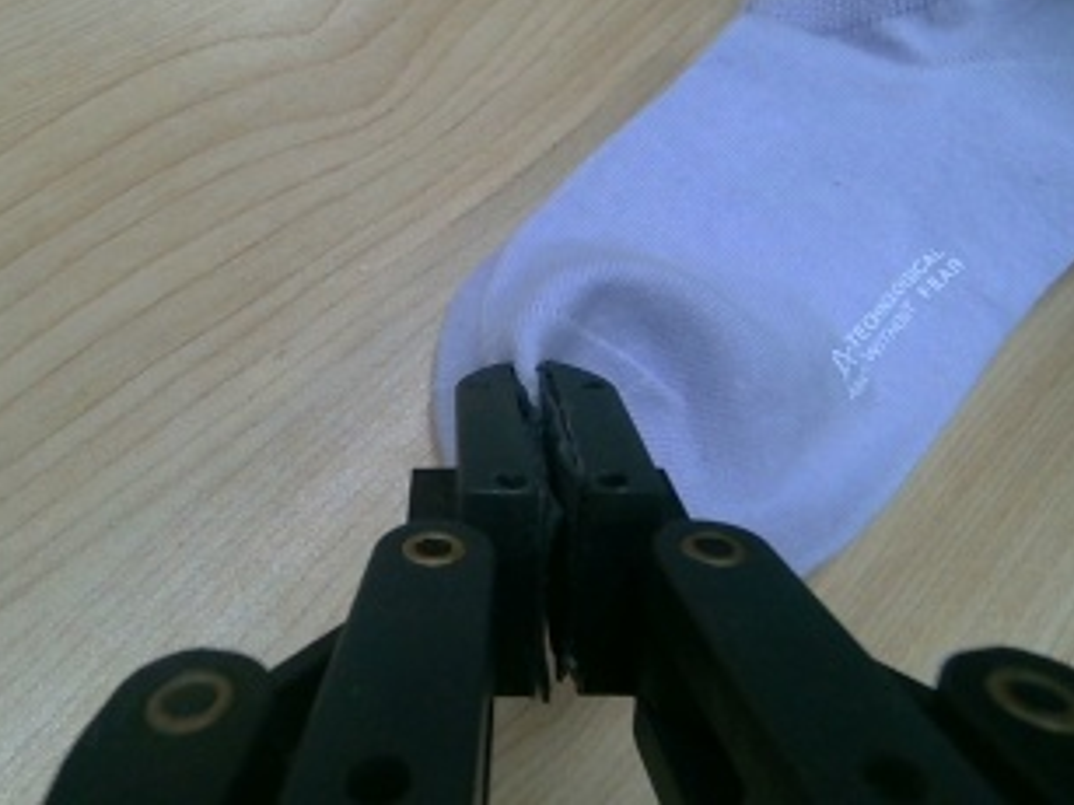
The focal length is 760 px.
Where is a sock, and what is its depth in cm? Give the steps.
Location: (788, 260)
Opposite edges: (681, 77), (977, 374)
Size in the image = sqrt((977 - 681)^2 + (374 - 77)^2) = 419 px
True size: about 8.9 cm
Depth = focal length * true size / size in the image = 760 * 8.9 / 419 = 16.1 cm
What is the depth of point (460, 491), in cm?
8.0
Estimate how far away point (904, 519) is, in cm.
14.1
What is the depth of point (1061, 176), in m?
0.171
